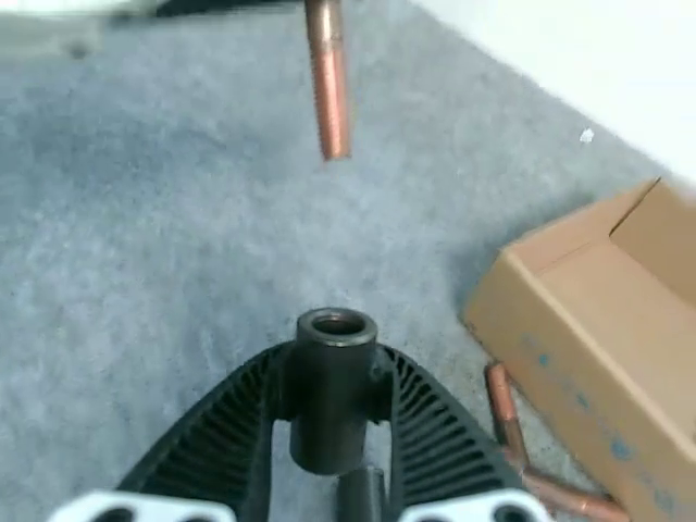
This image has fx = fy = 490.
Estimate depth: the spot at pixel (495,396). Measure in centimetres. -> 23.0
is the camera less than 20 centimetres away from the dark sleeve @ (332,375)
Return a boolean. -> True
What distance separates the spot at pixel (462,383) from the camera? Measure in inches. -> 9.3
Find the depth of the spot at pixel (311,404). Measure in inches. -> 4.4
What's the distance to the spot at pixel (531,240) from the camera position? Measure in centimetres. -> 23.7
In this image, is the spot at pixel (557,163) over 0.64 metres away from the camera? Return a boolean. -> False
